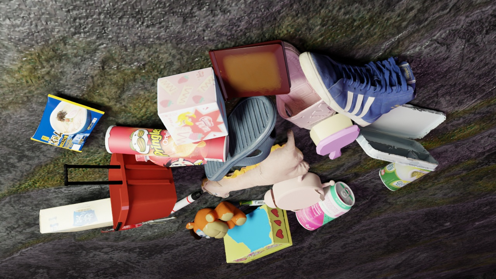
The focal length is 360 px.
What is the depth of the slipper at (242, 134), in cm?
69.2
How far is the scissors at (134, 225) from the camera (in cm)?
93.1
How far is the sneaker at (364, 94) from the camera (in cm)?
58.5
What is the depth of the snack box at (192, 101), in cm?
59.2
